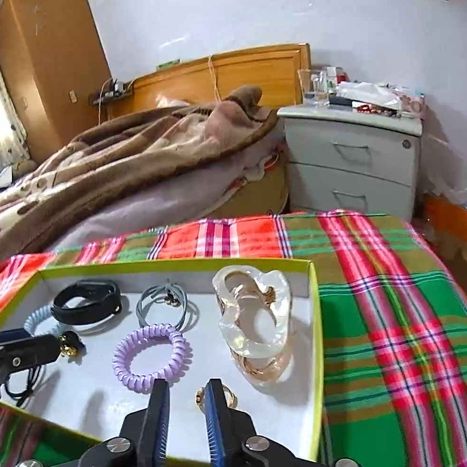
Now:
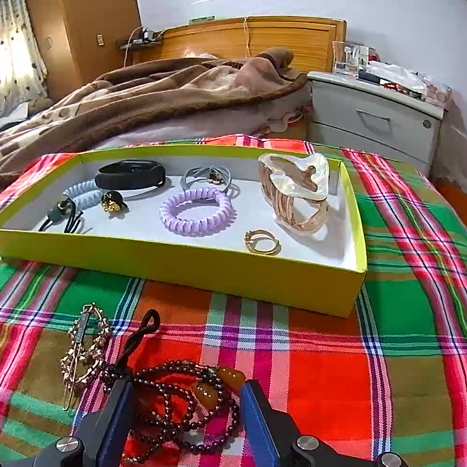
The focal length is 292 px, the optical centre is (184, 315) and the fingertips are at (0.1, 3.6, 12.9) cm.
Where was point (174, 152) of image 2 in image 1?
[130, 270]
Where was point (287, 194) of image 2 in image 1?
[235, 352]
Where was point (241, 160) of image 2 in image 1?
[199, 274]
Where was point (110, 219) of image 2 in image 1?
[69, 364]
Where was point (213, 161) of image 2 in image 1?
[170, 277]
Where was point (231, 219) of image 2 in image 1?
[186, 363]
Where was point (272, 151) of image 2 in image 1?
[230, 262]
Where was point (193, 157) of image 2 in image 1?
[150, 274]
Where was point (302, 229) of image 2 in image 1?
[260, 378]
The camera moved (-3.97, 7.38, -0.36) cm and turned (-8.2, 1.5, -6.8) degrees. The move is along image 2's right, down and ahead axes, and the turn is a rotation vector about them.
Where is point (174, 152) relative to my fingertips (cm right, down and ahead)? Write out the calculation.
Match in image 1: (130, 270)
Lens distortion: too large to triangulate
Depth by eye ≈ 24.8 cm
Right of the camera ≈ -1.0 cm
Down from the camera ≈ -15.6 cm
Offset = (right, down, depth) - fingertips = (-1.0, -15.6, 24.8) - (0.1, 3.6, 12.9) = (-1.1, -19.2, 11.9) cm
Would closing now pinch that exact spot? no
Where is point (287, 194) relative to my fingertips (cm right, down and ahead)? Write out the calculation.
Match in image 1: (235, 352)
Lens distortion: too large to triangulate
Depth by eye ≈ 15.8 cm
Right of the camera ≈ 6.2 cm
Down from the camera ≈ -7.3 cm
Offset = (right, down, depth) - fingertips = (6.2, -7.3, 15.8) - (0.1, 3.6, 12.9) = (6.1, -10.9, 2.9) cm
Would closing now pinch that exact spot? no
